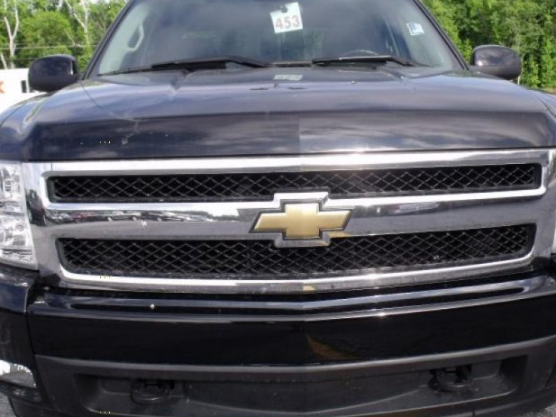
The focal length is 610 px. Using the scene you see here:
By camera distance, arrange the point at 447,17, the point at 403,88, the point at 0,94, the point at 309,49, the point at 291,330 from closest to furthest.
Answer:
the point at 291,330 → the point at 403,88 → the point at 309,49 → the point at 0,94 → the point at 447,17

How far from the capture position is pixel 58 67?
3214 mm

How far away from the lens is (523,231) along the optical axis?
1.94 meters

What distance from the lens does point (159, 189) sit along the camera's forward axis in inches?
71.3

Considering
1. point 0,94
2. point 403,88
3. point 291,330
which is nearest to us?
point 291,330

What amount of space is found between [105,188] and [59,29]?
212 ft

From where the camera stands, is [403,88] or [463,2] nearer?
[403,88]

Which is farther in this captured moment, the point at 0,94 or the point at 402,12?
the point at 0,94

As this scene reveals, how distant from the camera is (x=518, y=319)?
186cm

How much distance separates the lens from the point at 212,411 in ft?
6.09

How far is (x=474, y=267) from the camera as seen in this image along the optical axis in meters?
1.90

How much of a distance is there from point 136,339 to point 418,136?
103 cm

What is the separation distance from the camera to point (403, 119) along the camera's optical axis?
5.98 feet

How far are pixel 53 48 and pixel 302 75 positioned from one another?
64465mm

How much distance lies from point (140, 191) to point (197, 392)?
0.65 m

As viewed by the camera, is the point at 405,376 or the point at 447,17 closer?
the point at 405,376

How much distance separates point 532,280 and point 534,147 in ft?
1.38

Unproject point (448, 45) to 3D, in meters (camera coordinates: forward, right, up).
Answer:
(3.25, 0.91, 0.87)

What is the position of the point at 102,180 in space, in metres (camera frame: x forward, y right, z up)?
(1.82, -0.53, 0.08)

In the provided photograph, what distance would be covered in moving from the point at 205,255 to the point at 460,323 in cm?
80

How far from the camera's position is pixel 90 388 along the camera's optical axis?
1897 millimetres

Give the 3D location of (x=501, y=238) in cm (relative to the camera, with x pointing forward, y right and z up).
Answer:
(194, 72, -10)

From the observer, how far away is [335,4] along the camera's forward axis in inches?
133
